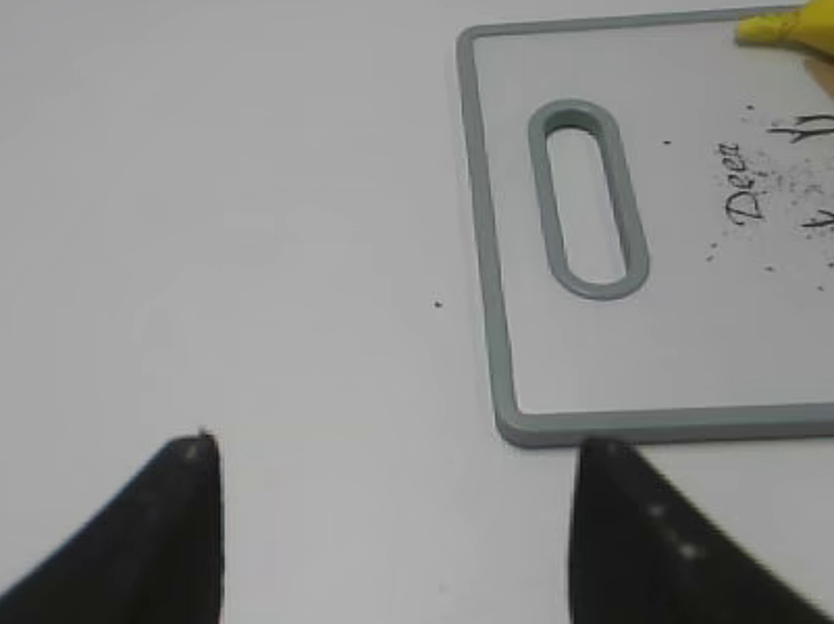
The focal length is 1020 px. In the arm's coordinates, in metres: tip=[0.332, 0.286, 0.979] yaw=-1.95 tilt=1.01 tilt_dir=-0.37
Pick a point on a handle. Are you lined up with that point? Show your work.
Handle: at (568, 113)
Spot straight below the gripper: below the image
Offset right in the image ≈ 0.079 m
Offset up in the image ≈ 0.283 m
Image right, in the arm's axes = (cos(yaw), sin(yaw)) = (cos(-1.95), sin(-1.95)) = (-0.370, -0.929)
Image up, in the arm's axes = (-sin(yaw), cos(yaw)) = (0.929, -0.370)
Move = offset right × image right + offset up × image up = 0.079 × (-0.370, -0.929) + 0.283 × (0.929, -0.370) = (0.234, -0.178) m
Goal = tip + move = (0.332, 0.286) + (0.234, -0.178) = (0.566, 0.108) m
Length of the move = √(0.234² + (-0.178)²) = 0.294 m
Lined up (within 0.02 m)? 0.294 ≥ 0.02, so no
